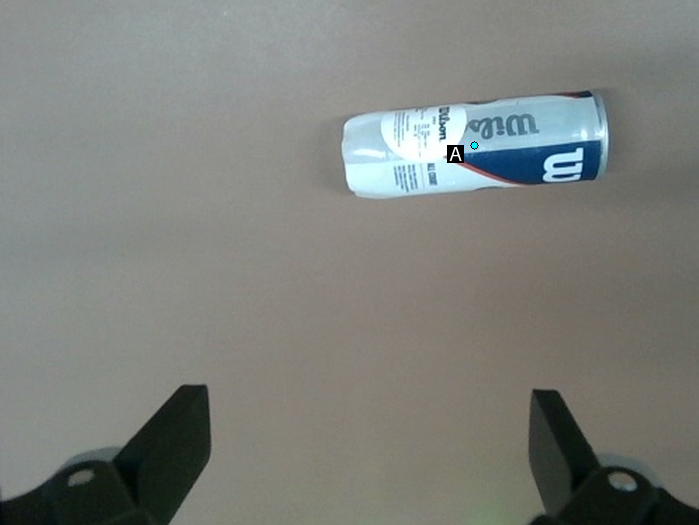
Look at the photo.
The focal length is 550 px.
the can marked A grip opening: 3 in
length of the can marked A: 8 in
